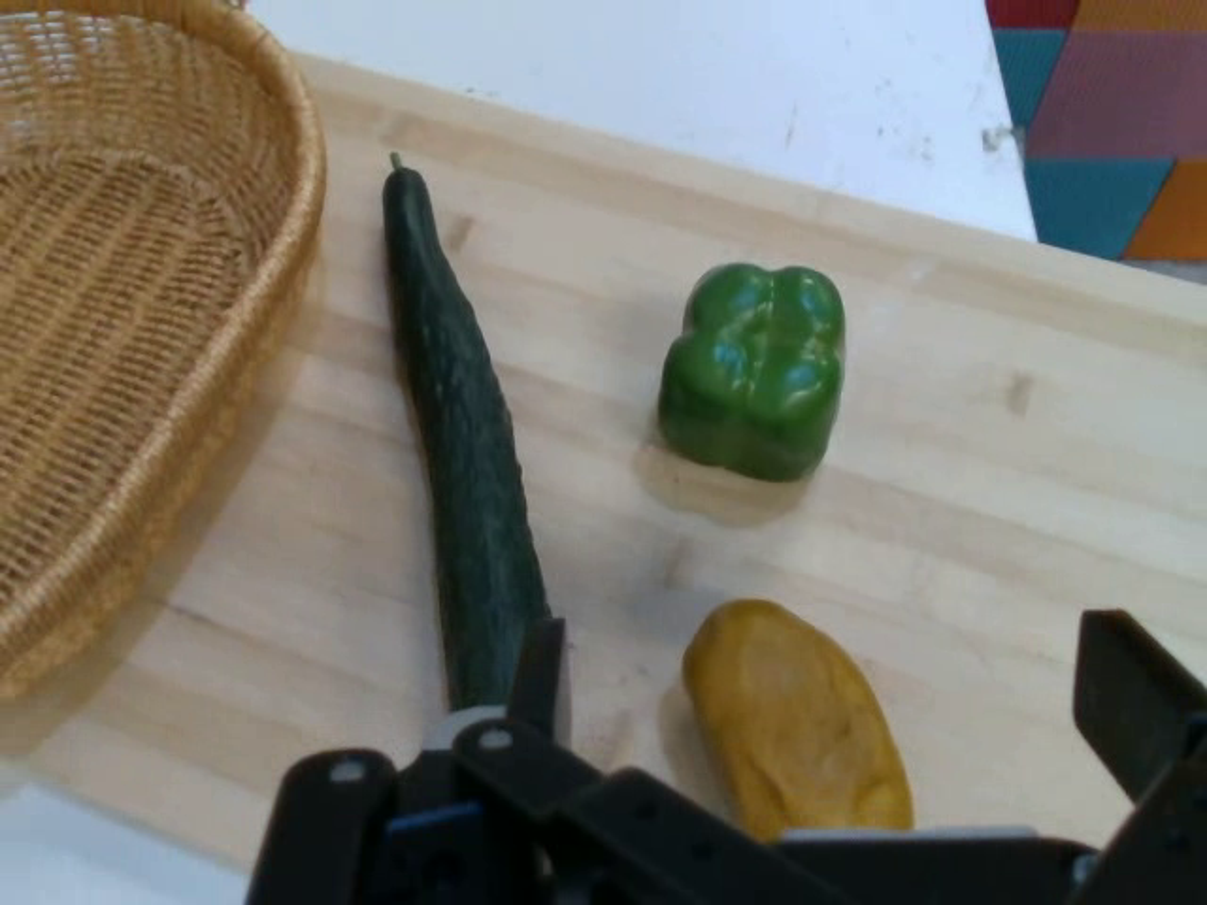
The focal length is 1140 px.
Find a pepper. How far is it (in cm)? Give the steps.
Pixel: (755, 368)
Endpoints: (668, 355), (842, 382)
Size in pixels = sqrt((842 - 668)**2 + (382 - 355)**2) = 176 px
Physical size ~ 5.9 cm
Distance = focal length * physical size / size in pixels = 1140 * 5.9 / 176 = 38.2 cm
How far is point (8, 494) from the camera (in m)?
0.438
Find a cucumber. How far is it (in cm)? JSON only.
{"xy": [464, 453], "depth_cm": 41.0}
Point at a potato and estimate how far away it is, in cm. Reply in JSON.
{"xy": [794, 721], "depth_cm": 34.4}
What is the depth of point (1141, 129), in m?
1.209
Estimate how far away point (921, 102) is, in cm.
56.1
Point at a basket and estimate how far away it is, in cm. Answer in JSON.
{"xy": [115, 319], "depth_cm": 47.9}
